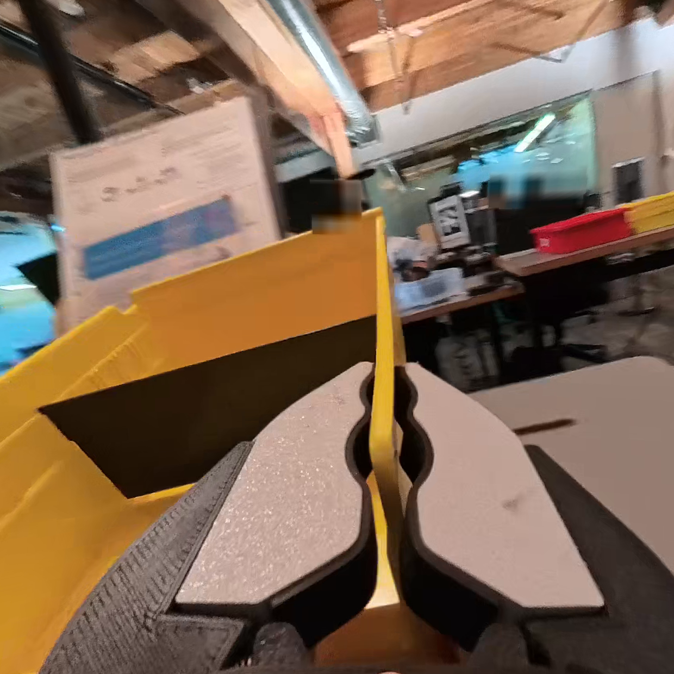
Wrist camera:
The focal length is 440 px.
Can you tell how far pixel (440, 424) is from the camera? It's roughly 9.6 cm from the lens.
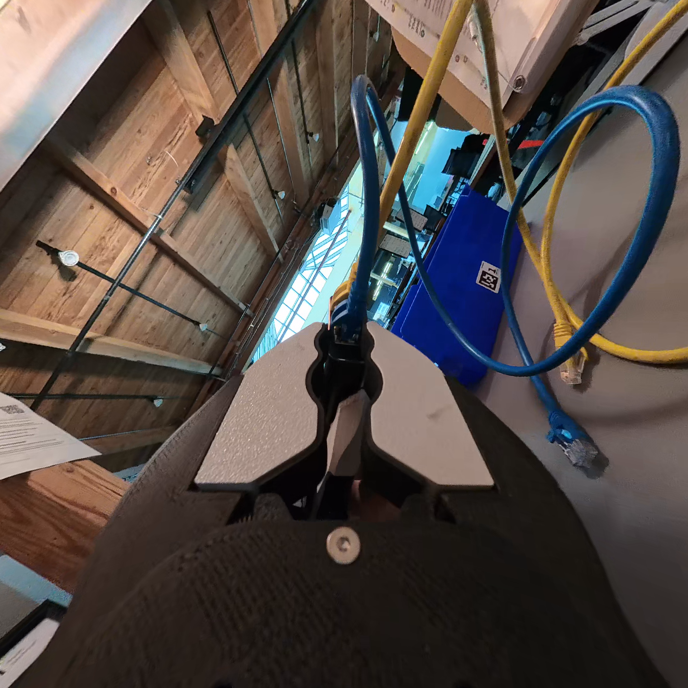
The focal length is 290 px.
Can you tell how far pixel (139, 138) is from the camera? It's roughly 252.8 cm from the lens.
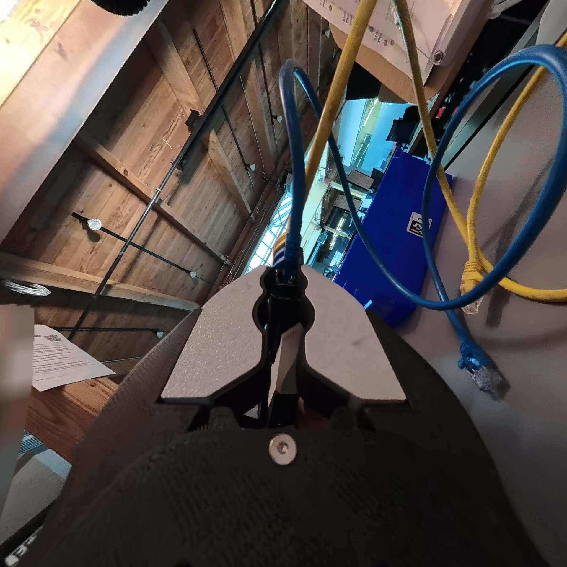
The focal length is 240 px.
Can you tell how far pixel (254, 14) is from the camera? It's roughly 343.4 cm from the lens.
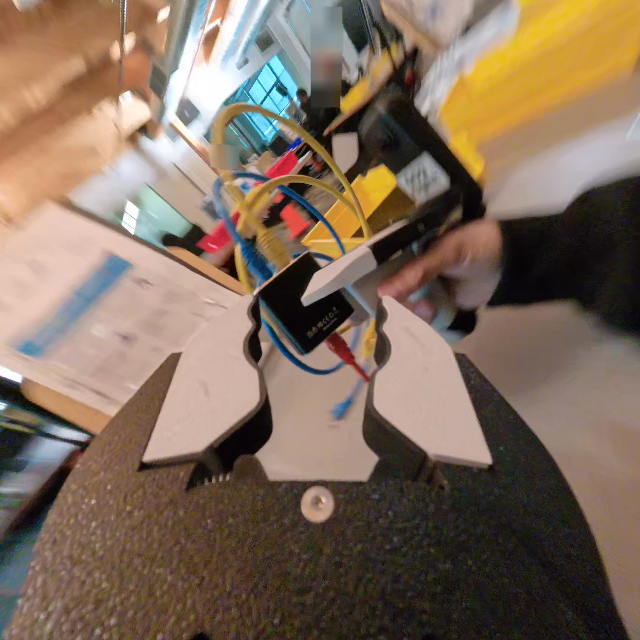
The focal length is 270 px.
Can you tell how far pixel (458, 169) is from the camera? It's roughly 21.4 cm from the lens.
